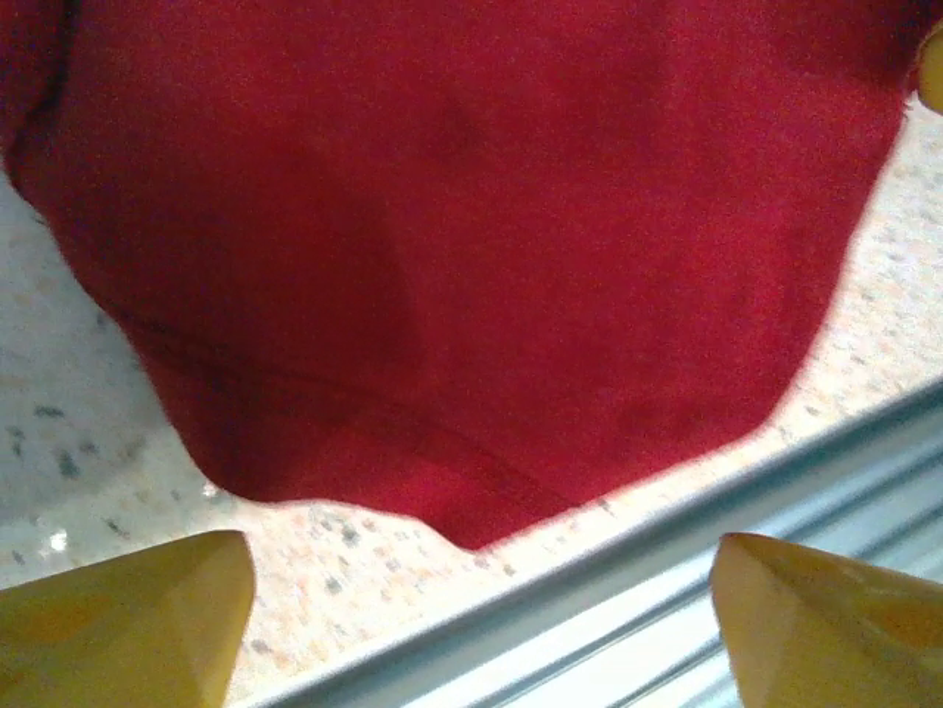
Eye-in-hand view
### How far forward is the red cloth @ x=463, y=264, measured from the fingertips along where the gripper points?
Close to 5.0 centimetres.

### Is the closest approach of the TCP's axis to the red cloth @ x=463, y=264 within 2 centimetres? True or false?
false

